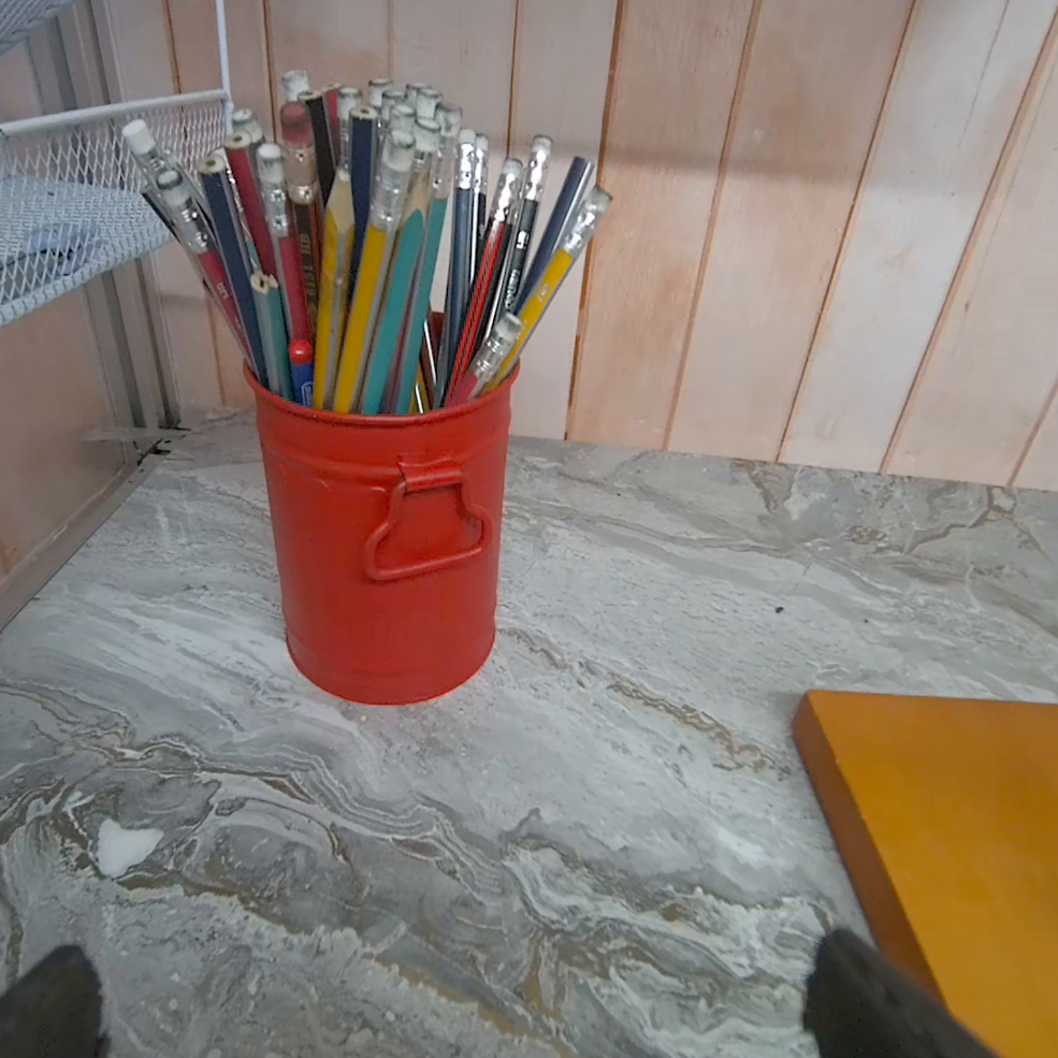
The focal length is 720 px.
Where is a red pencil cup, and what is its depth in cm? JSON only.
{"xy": [382, 488], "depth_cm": 23.0}
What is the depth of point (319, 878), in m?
0.23
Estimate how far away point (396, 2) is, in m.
0.38
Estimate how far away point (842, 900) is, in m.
0.23
